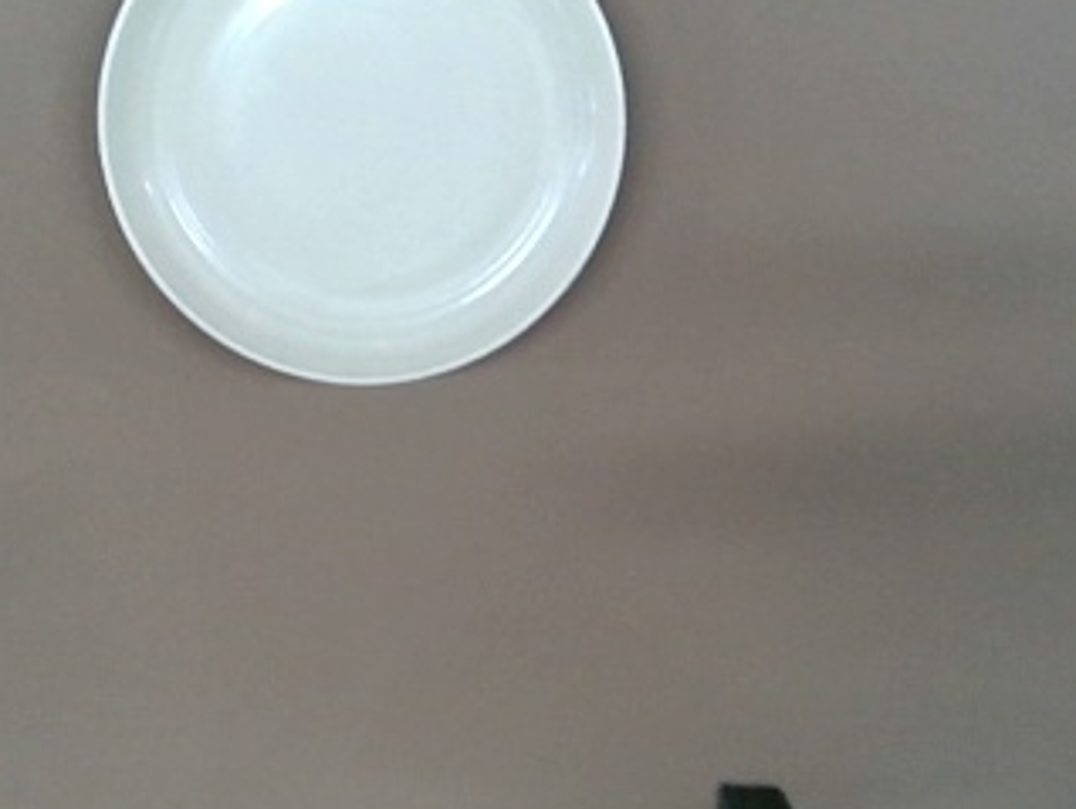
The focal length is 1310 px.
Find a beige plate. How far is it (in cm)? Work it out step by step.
Position in the image: (363, 116)
Endpoints: (99, 120), (627, 120)
Size in pixels = 627 - 99 = 528 px
Actual size ~ 19.9 cm
Depth = focal length * actual size / size in pixels = 1310 * 19.9 / 528 = 49.4 cm
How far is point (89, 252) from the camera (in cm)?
53.0
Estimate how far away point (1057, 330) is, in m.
0.54
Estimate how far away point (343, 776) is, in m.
0.59
